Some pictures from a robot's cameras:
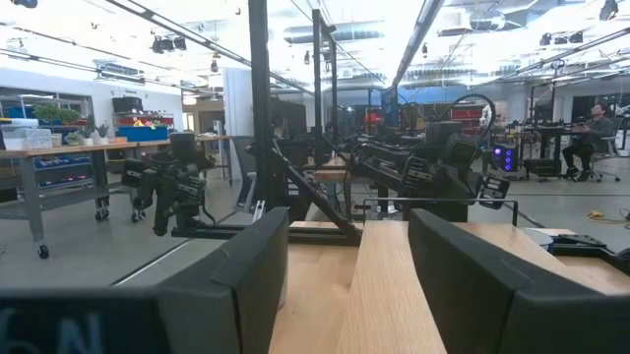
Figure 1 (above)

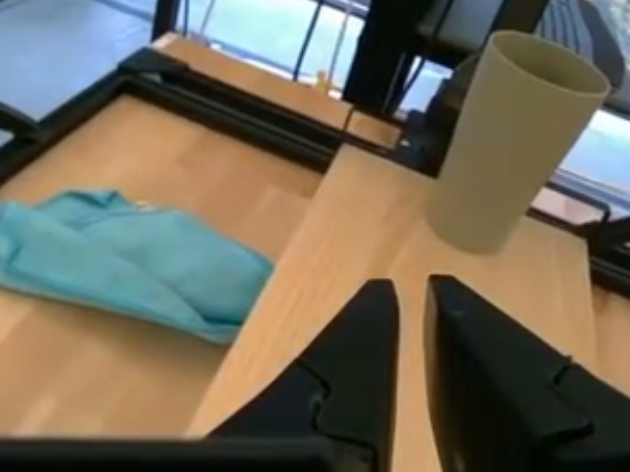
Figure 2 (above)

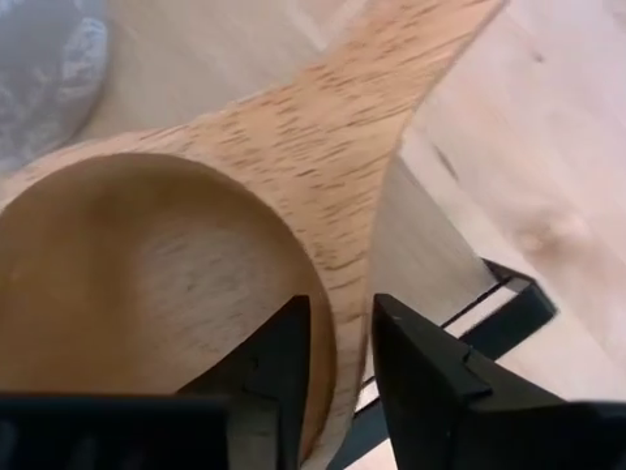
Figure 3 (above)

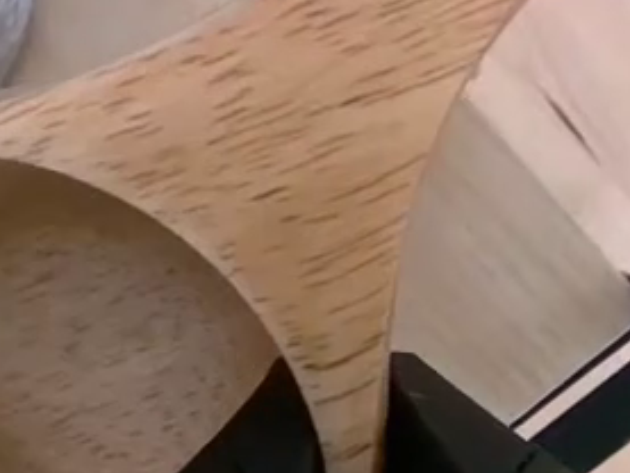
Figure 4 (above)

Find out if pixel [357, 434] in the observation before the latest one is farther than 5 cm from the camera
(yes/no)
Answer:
Yes
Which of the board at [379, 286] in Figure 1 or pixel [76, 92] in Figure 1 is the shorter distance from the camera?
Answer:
The board at [379, 286] in Figure 1 is in front.
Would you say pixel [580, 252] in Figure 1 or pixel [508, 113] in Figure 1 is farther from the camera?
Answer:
The more distant is pixel [508, 113] in Figure 1.
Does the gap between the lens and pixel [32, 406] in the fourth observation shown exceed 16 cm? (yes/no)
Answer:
No
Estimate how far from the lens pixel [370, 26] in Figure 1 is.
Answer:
469 cm, roughly.
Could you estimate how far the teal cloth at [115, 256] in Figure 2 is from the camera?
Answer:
51 cm.
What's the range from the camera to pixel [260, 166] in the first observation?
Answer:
80 cm or so.
